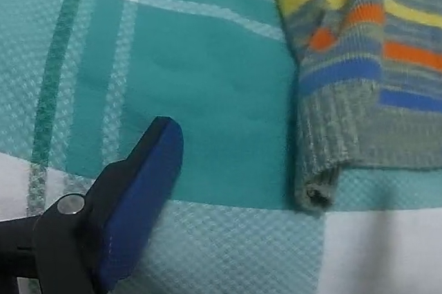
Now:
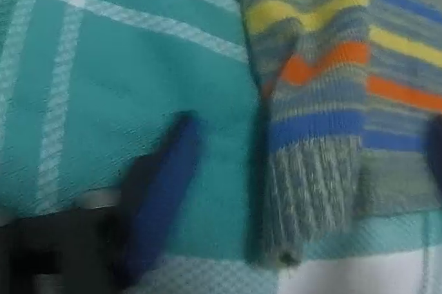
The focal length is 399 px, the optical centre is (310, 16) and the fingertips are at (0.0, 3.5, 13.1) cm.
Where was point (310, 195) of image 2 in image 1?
[325, 130]
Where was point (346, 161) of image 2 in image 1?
[359, 100]
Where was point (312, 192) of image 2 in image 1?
[326, 127]
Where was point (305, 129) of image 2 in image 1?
[322, 79]
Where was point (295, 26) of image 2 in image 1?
[321, 3]
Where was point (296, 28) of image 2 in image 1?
[322, 5]
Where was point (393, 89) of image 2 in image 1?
[415, 55]
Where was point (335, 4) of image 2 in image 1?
out of view
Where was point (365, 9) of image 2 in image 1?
out of view
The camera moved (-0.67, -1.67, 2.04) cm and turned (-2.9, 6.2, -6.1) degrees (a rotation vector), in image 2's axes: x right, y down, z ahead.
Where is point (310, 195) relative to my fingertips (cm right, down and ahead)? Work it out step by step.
Match in image 1: (325, 130)
Lens distortion: too large to triangulate
Depth by eye: about 11.4 cm
Right of the camera: about 0.0 cm
Down from the camera: about 5.5 cm
From the fingertips = (right, down, depth) - fingertips = (0.0, 5.5, 11.4) - (0.0, 3.5, 13.1) = (0.0, 2.0, -1.7) cm
Between the fingers? maybe
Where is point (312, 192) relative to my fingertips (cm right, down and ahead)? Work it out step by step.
Match in image 1: (326, 127)
Lens distortion: too large to triangulate
Depth by eye: about 11.5 cm
Right of the camera: about 0.1 cm
Down from the camera: about 5.4 cm
From the fingertips = (right, down, depth) - fingertips = (0.1, 5.4, 11.5) - (0.0, 3.5, 13.1) = (0.1, 1.9, -1.6) cm
Between the fingers? maybe
